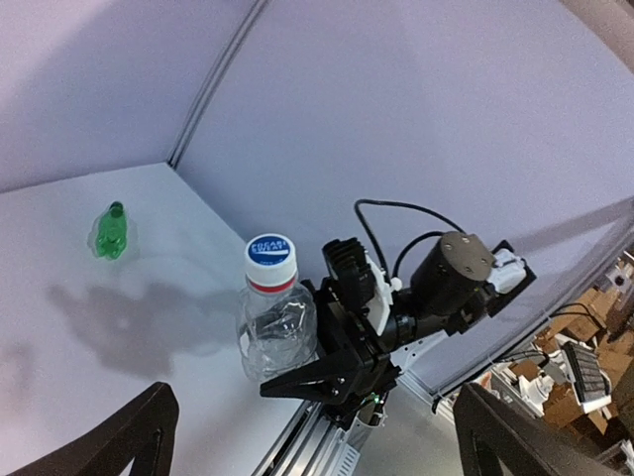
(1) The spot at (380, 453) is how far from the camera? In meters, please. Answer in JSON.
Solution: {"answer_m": 0.588}
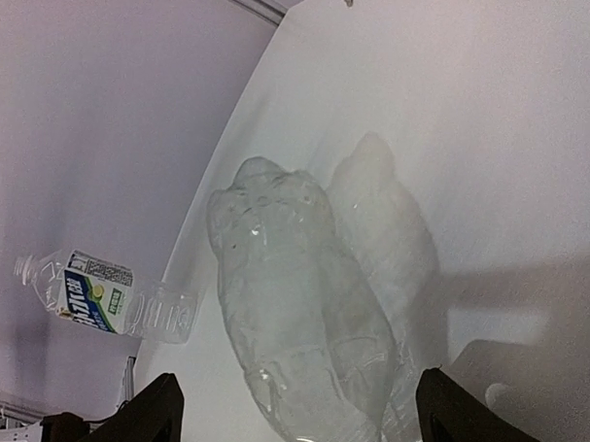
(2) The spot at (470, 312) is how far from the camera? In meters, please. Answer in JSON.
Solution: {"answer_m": 0.098}
